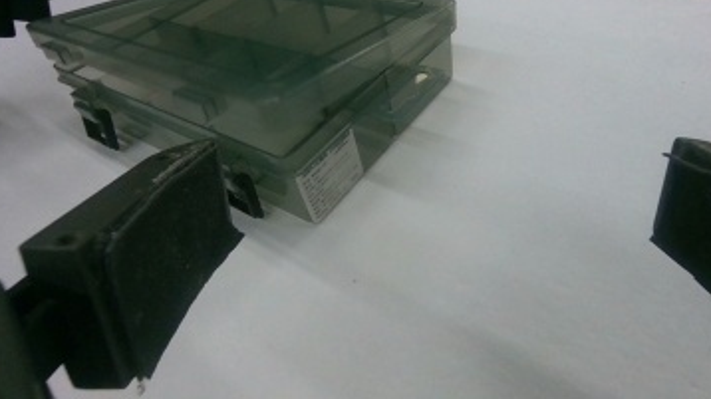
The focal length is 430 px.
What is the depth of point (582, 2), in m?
0.31
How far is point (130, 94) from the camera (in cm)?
21.8
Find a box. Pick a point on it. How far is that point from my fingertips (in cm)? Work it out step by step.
Where the fingertips would meet: at (444, 194), depth ≈ 11.2 cm
Box: at (213, 82), depth ≈ 18.2 cm
Ahead = object depth − fingertip depth = 18.2 − 11.2 = 7.0 cm
Right of the fingertips ≈ -9.2 cm
Down from the fingertips ≈ -4.2 cm
Straight-line distance = √(ahead² + right² + down²) = √(7.0² + (-9.2)² + (-4.2)²) = 12.3 cm
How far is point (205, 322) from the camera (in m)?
0.16
